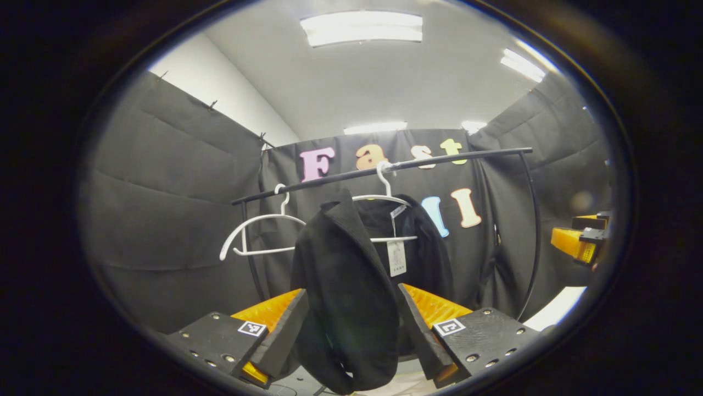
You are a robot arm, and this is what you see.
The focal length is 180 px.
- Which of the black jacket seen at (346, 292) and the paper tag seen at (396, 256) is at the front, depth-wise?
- the black jacket
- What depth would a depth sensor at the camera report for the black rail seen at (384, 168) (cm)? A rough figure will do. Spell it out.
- forty-two centimetres
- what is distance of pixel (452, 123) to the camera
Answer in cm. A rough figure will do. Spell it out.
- two hundred forty-seven centimetres
